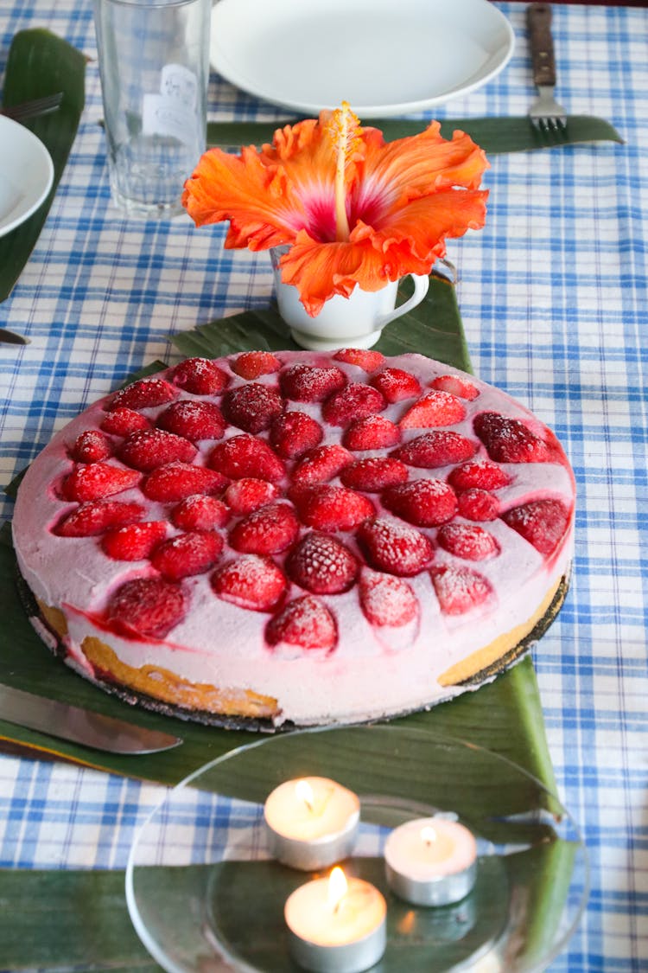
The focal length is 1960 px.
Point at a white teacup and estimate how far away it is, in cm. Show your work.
Location: (344, 312)
Opposite edges: (282, 316), (420, 303)
Apparent size = sqrt((420 - 282)^2 + (316 - 303)^2) = 139 px
True size: about 7.6 cm
Distance = focal length * true size / apparent size = 1960 * 7.6 / 139 = 107.2 cm
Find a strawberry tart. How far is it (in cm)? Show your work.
Location: (297, 536)
Opposite edges: (17, 552), (569, 521)
Apparent size = sqrt((569 - 17)^2 + (552 - 521)^2) = 553 px
True size: about 24.8 cm
Distance = focal length * true size / apparent size = 1960 * 24.8 / 553 = 87.9 cm
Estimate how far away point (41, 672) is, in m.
0.89
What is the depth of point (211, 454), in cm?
93.0
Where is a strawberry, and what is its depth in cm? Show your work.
Location: (98, 518)
Opposite edges: (54, 528), (142, 507)
Apparent size = sqrt((142 - 54)^2 + (528 - 507)^2) = 90 px
True size: about 4.1 cm
Distance = focal length * true size / apparent size = 1960 * 4.1 / 90 = 89.3 cm
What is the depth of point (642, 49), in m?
1.37
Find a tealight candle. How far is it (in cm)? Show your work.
Location: (311, 822)
Opposite edges: (267, 835), (359, 809)
Apparent size = sqrt((359 - 267)^2 + (835 - 809)^2) = 96 px
True size: about 3.8 cm
Distance = focal length * true size / apparent size = 1960 * 3.8 / 96 = 77.6 cm
